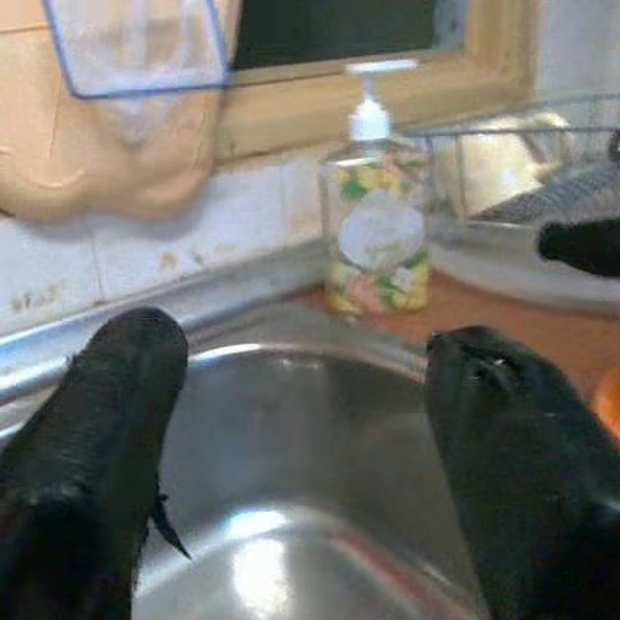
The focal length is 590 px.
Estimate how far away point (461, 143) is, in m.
0.51
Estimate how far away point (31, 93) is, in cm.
36.6
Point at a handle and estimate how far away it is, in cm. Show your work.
Position in the image: (612, 247)
Opposite edges: (604, 220), (604, 276)
Size in pixels = 276 - 220 = 56 px
Physical size ≈ 3.8 cm
Distance from the camera = focal length × physical size / size in pixels = 590 × 3.8 / 56 = 40.0 cm
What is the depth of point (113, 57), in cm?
35.9
